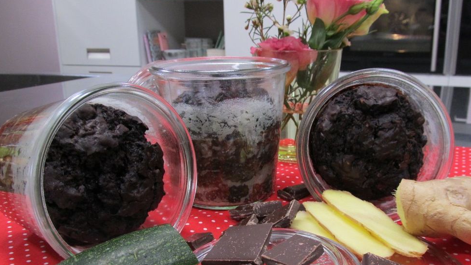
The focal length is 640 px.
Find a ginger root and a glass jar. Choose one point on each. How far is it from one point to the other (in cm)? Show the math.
Ginger root: pixel (457, 210), depth ≈ 40.9 cm
Glass jar: pixel (227, 121), depth ≈ 45.9 cm
Difference across the image ≈ 16.2 cm
Depth difference = 45.9 - 40.9 = 5.0 cm
Straight-line distance = sqrt(difference across the image^2 + depth difference^2) = sqrt(16.2^2 + 5.0^2) = 17.0 cm
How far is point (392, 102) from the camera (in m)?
0.469
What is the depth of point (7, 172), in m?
0.399
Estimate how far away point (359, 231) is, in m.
0.419
